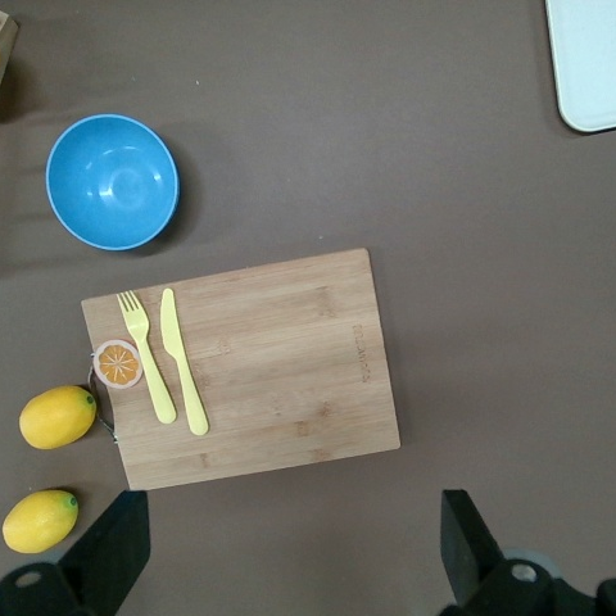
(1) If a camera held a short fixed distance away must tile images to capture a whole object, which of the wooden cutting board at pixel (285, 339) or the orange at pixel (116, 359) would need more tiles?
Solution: the wooden cutting board
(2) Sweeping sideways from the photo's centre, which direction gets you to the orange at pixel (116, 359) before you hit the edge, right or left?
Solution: left
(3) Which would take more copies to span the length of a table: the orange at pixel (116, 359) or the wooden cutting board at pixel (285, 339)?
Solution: the orange
